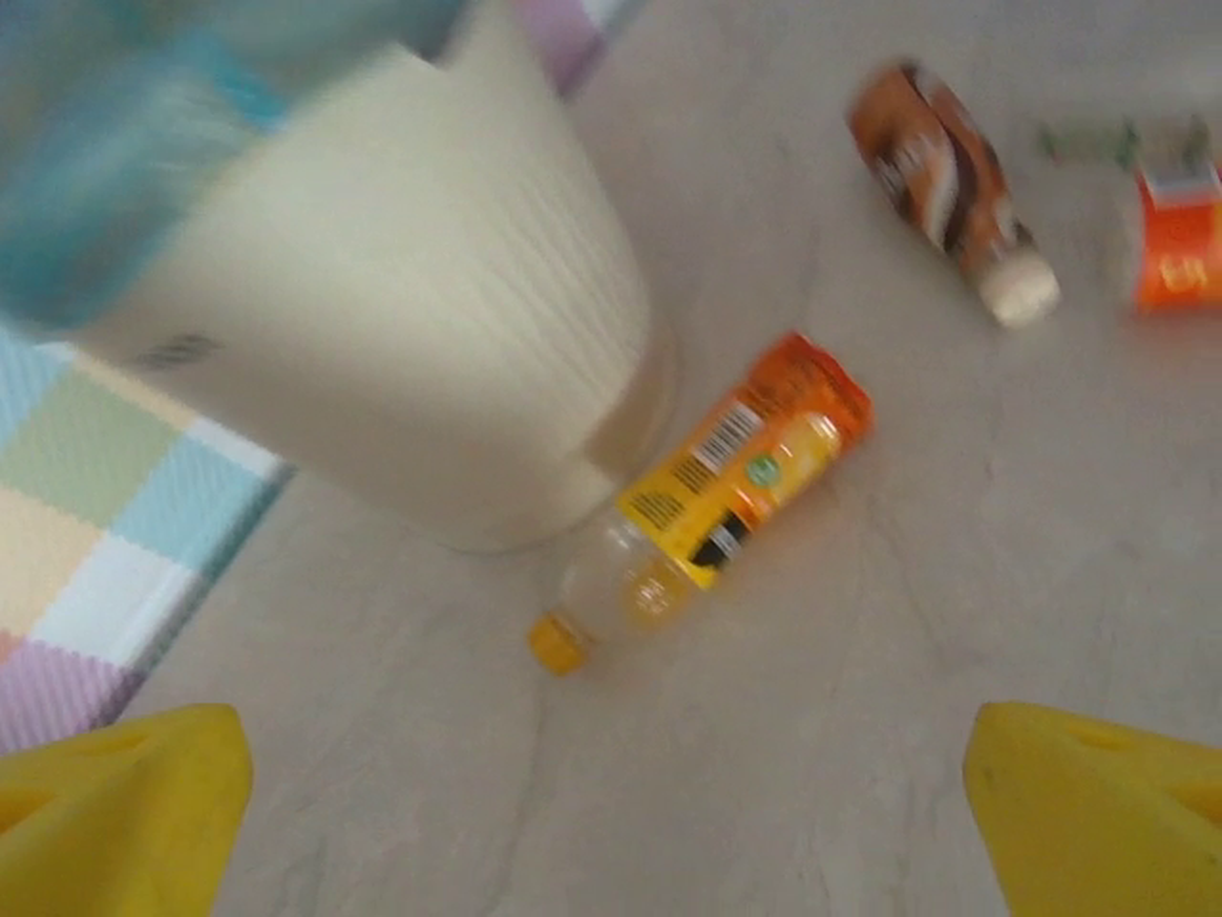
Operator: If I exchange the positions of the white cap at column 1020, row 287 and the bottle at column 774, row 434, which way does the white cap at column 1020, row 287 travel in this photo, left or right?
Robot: Left
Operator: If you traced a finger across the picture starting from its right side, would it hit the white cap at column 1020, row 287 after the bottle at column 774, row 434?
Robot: No
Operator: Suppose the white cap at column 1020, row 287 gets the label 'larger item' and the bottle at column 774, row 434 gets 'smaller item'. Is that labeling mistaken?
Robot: Yes
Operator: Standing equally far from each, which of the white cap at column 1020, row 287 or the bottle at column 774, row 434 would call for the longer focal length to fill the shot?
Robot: The white cap
